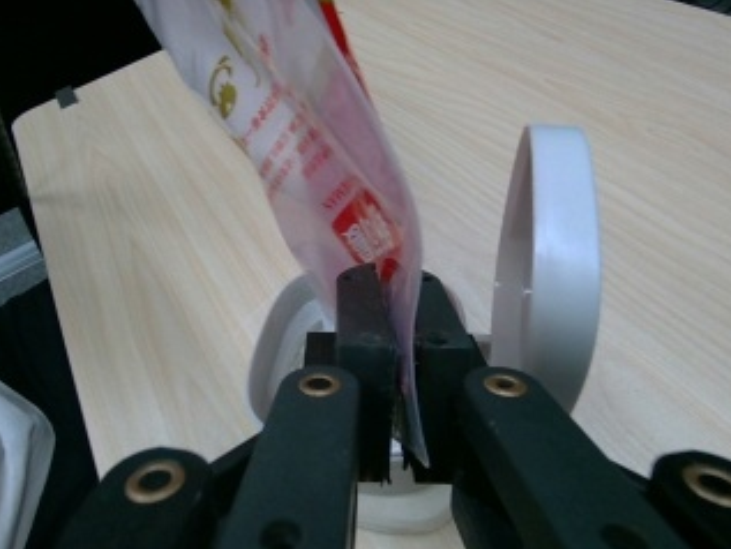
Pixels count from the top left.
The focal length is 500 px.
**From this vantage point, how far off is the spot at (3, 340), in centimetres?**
About 42.5 cm

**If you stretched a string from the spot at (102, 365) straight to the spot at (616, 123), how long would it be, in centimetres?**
About 40.2 cm

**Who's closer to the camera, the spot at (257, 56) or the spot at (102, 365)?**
The spot at (257, 56)

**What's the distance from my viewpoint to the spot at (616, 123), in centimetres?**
About 38.3 cm

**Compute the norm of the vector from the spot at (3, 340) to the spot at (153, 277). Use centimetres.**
About 19.0 cm

